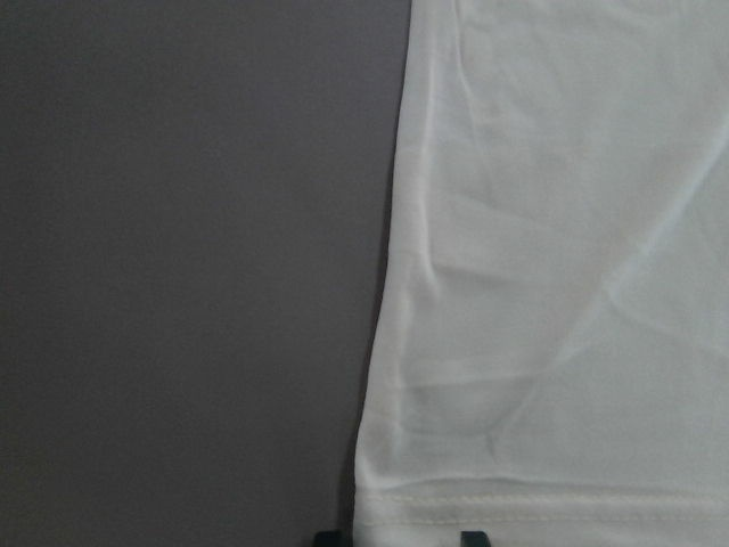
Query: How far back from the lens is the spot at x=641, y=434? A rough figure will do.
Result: 7 in
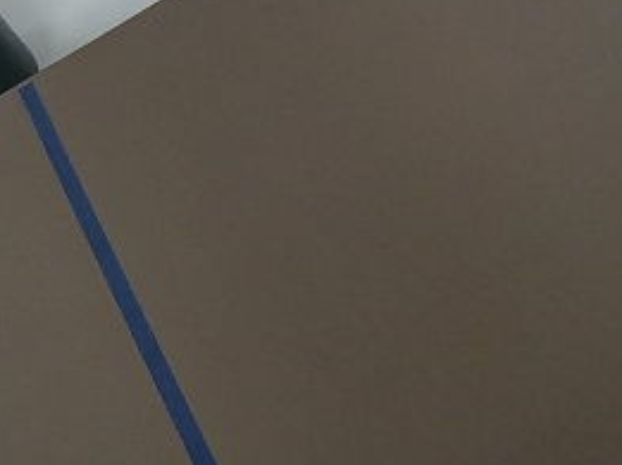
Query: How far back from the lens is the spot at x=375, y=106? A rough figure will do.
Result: 23 in
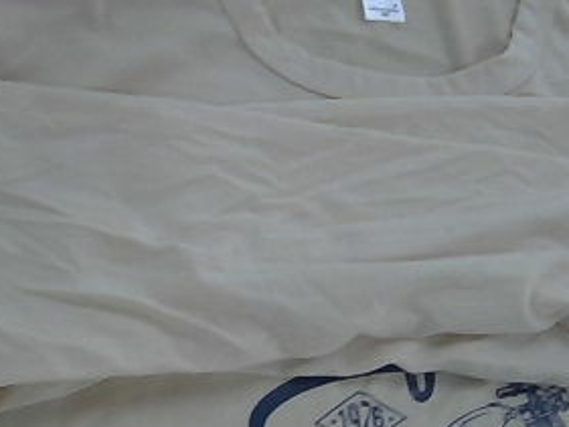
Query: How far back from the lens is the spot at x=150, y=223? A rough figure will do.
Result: 15 in
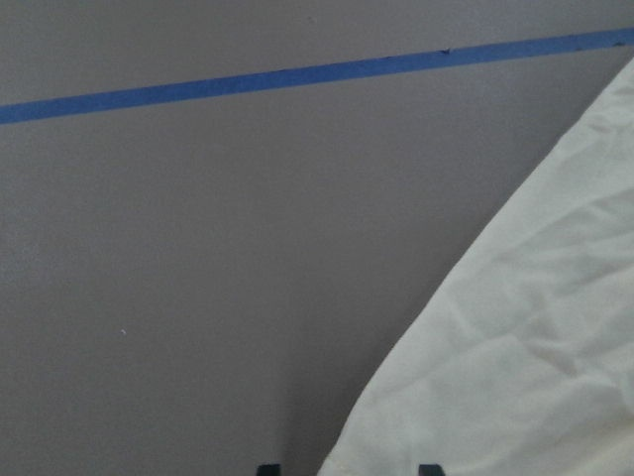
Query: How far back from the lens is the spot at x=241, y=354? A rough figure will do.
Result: 7 in
